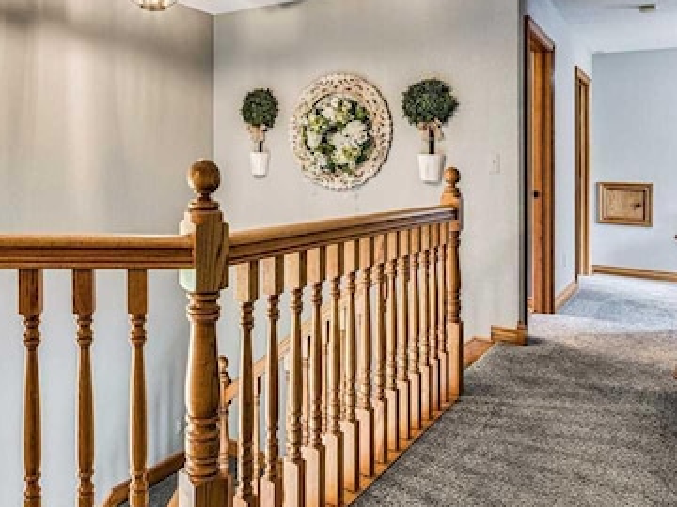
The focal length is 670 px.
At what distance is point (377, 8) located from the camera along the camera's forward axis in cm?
438

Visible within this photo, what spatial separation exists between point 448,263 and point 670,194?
453 centimetres

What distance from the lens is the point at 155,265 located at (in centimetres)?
143

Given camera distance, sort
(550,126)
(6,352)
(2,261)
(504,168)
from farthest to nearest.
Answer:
(550,126), (504,168), (6,352), (2,261)

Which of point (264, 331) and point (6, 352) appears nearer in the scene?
point (6, 352)

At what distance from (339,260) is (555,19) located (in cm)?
377

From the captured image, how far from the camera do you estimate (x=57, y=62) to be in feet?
12.1

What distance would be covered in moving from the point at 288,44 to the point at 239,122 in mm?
691

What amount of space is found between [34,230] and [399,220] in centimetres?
223

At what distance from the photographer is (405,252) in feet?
8.42

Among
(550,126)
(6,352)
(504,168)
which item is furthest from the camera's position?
(550,126)

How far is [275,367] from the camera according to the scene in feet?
6.05

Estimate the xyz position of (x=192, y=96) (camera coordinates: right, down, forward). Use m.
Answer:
(-1.09, -1.17, 4.86)

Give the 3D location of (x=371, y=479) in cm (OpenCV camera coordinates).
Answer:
(10, 73, 226)

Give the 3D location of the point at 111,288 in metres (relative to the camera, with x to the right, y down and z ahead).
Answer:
(-1.43, 0.22, 4.11)

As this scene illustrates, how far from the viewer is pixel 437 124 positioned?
4.24m

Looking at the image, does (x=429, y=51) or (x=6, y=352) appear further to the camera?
(x=429, y=51)

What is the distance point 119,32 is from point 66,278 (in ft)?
5.39

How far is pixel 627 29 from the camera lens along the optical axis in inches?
225

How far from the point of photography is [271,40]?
4795 mm

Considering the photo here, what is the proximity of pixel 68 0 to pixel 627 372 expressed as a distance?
3.66m

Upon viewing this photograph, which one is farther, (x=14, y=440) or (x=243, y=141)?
(x=243, y=141)

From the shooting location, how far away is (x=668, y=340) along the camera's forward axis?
4260 mm
